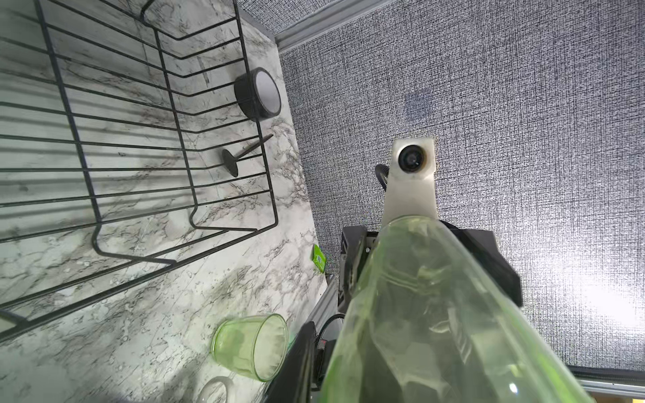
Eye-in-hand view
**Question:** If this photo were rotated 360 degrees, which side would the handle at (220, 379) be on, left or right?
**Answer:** Left.

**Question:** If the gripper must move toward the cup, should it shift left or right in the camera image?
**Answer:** Left.

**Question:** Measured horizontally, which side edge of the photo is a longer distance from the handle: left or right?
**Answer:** Right.

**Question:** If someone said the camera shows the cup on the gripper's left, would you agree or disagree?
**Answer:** Agree.

